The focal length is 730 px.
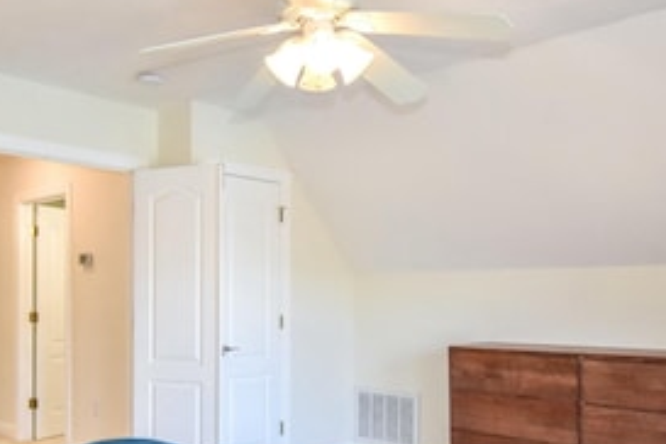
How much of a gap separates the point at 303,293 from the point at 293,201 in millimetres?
674

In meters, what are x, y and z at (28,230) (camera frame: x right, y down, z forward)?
(-2.68, 0.08, 6.15)

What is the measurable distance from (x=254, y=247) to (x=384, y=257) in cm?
117

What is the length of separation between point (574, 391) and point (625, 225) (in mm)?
984

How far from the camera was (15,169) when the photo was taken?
6192 mm

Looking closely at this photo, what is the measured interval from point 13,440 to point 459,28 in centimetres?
532

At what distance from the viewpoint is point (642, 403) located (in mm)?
3941

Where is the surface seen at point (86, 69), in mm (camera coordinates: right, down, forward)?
(-1351, -821, 3945)

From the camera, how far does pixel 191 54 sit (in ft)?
12.0

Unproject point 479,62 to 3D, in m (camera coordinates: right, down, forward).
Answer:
(0.72, -0.79, 3.91)

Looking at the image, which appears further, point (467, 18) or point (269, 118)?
point (269, 118)

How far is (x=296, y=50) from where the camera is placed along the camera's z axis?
2.64 m

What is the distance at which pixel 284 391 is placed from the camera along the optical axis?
188 inches

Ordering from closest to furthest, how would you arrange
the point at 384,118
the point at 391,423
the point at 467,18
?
the point at 467,18
the point at 384,118
the point at 391,423

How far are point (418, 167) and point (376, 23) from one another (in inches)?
87.6

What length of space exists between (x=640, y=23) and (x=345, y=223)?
2.45 m

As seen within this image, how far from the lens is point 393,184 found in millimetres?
4907

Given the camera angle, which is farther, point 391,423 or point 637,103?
point 391,423

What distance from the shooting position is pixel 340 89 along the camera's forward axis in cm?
442

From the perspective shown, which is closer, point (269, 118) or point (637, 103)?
point (637, 103)

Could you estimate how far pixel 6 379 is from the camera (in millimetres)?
6152

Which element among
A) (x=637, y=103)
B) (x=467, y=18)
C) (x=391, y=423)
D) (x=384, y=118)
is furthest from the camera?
(x=391, y=423)

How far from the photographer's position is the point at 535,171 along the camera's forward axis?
433 cm
